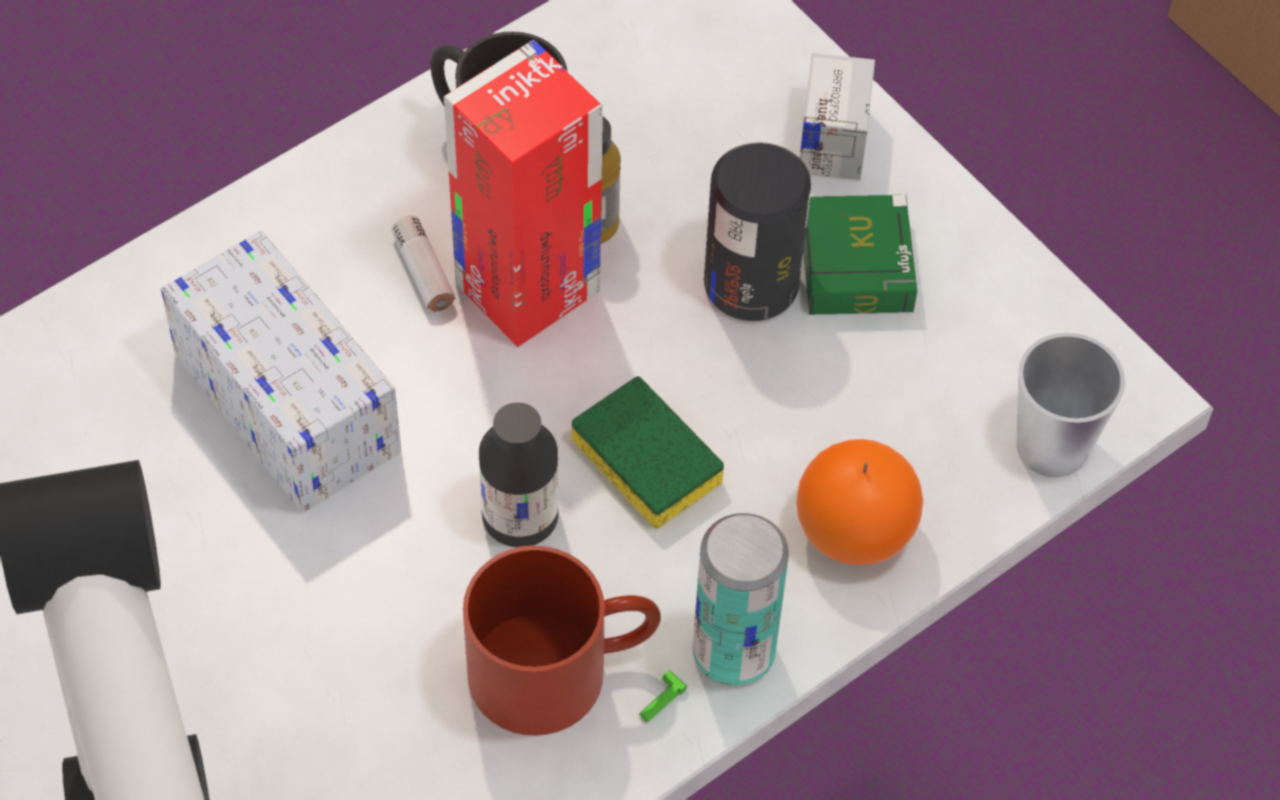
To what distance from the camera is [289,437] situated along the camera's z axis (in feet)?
5.752

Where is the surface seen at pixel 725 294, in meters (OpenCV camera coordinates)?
(0.058, -0.071, 1.884)

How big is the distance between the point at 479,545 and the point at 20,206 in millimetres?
1427

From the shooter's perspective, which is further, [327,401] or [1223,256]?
[1223,256]

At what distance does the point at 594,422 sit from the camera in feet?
6.002

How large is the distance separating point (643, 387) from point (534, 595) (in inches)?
6.87

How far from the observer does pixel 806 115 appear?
1.928 m

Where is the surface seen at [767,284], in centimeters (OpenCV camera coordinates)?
(8.5, -7.7, 186.4)

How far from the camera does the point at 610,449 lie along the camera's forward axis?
1819 millimetres

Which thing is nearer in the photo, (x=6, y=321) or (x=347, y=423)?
(x=347, y=423)

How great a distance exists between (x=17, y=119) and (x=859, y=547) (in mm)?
1668

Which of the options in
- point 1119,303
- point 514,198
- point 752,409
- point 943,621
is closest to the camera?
point 514,198

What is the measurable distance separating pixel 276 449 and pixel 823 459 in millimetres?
350

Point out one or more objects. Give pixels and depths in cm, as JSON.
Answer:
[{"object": "can", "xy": [739, 598], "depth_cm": 165.3}, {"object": "box", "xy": [836, 115], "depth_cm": 192.8}]

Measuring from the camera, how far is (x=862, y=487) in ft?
5.739

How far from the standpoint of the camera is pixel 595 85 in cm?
201.2

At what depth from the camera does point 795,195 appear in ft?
5.940

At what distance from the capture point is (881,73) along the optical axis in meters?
3.198
